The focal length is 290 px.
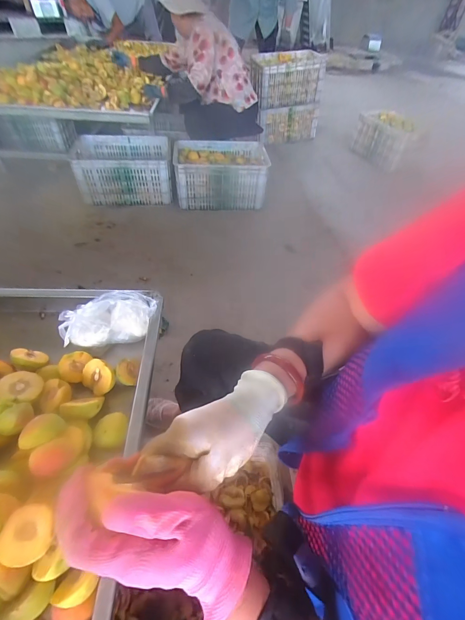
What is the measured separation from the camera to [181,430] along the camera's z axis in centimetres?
26.5

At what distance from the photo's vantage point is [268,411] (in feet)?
0.957

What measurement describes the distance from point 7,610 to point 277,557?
0.330 m

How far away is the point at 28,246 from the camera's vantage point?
1369 millimetres

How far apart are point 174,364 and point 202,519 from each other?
86.3 centimetres

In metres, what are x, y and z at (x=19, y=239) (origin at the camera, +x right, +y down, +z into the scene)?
(-0.997, -0.329, 1.377)

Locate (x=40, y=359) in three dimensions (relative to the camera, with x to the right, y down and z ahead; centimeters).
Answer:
(-37.2, 9.6, 57.2)

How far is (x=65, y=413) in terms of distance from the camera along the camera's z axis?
48.0 cm

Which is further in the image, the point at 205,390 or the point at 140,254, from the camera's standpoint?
the point at 140,254

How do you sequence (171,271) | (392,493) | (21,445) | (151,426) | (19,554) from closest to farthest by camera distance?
(392,493) < (19,554) < (21,445) < (151,426) < (171,271)

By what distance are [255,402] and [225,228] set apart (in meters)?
1.630

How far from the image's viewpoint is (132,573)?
0.198m

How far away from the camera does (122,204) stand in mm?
1691

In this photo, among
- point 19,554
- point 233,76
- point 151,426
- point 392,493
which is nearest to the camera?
point 392,493

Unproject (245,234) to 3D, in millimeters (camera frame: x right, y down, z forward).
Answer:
(79, -476, 1848)

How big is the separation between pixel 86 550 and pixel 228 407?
0.143 metres

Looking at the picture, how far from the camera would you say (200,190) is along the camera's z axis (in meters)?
1.649

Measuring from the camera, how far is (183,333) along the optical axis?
1.160 m

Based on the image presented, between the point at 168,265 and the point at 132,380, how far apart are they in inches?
38.61

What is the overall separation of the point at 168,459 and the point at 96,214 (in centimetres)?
164.8

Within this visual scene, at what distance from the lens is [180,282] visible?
4.741 feet

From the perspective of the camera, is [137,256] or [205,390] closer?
[205,390]

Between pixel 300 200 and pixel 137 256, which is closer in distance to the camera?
pixel 137 256
